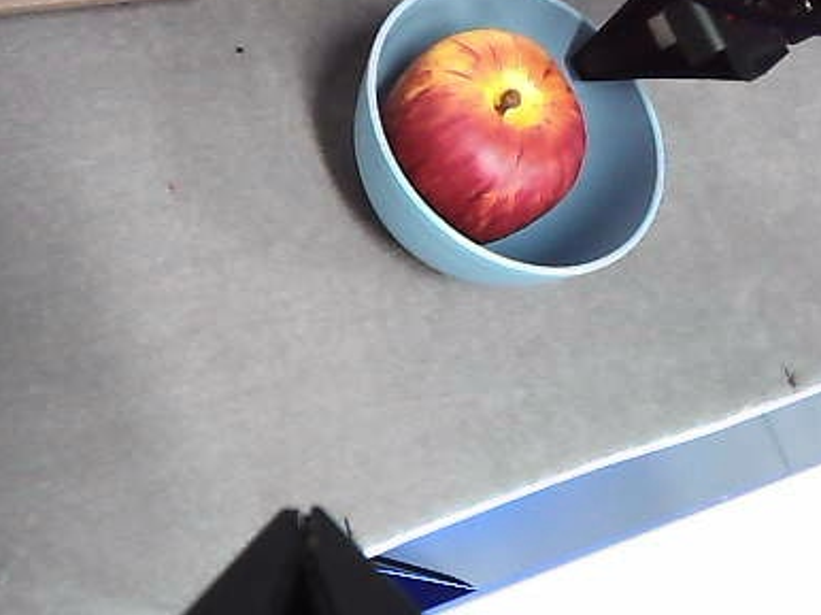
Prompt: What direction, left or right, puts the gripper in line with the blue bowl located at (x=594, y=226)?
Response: I'm going with right.

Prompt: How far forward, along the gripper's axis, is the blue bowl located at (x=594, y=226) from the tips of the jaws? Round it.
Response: The blue bowl located at (x=594, y=226): 25 cm.

